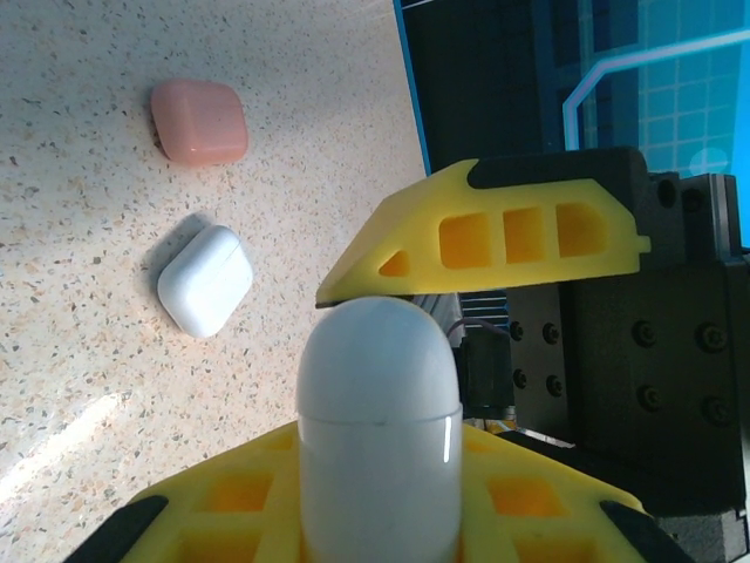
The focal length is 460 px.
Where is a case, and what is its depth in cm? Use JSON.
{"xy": [377, 435], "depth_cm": 5.0}
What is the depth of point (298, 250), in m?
0.35
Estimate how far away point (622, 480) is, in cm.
10.8
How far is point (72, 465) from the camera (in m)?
0.18
